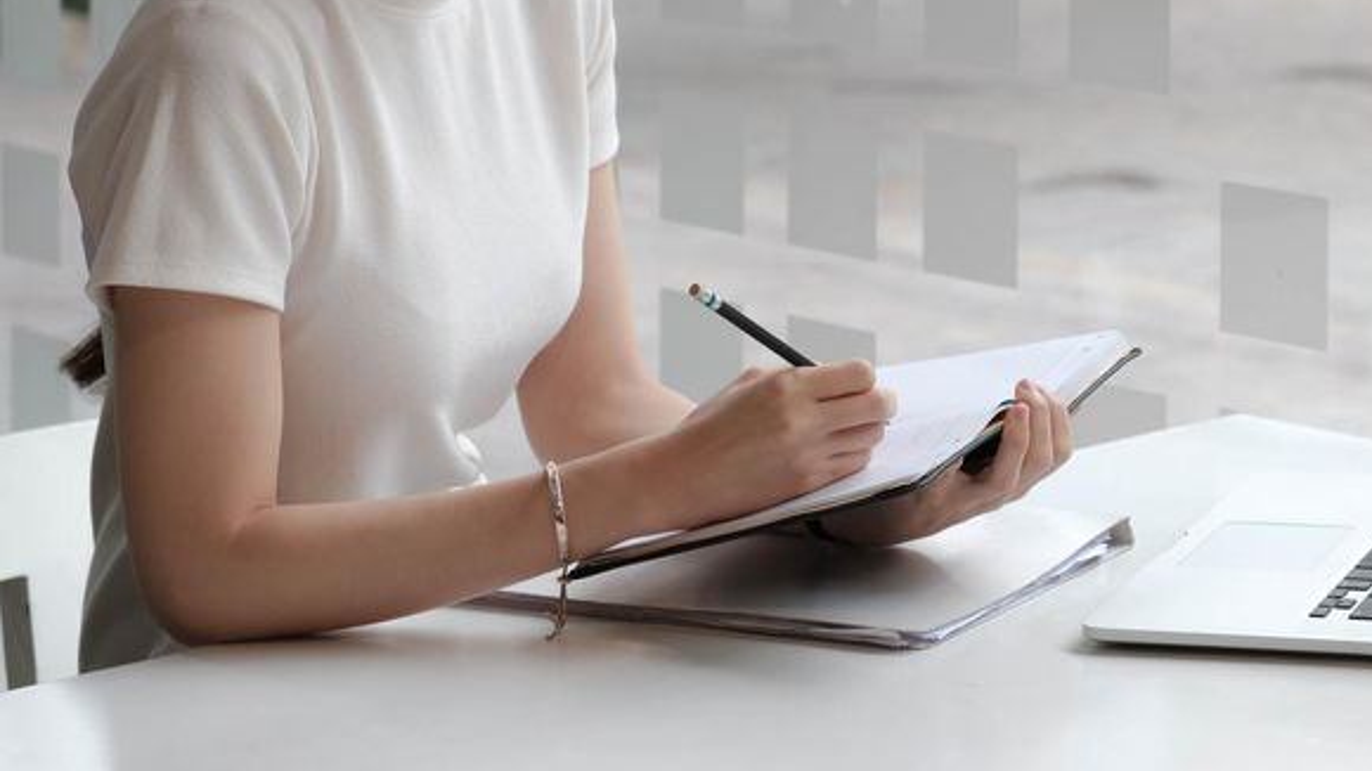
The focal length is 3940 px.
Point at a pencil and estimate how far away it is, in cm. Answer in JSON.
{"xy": [748, 325], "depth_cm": 253.6}
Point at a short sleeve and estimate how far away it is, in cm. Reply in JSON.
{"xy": [192, 162], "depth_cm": 243.3}
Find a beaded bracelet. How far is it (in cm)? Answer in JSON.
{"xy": [559, 545], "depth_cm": 241.2}
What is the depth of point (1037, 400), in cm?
250.2
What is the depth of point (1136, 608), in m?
2.396
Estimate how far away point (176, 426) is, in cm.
239.1
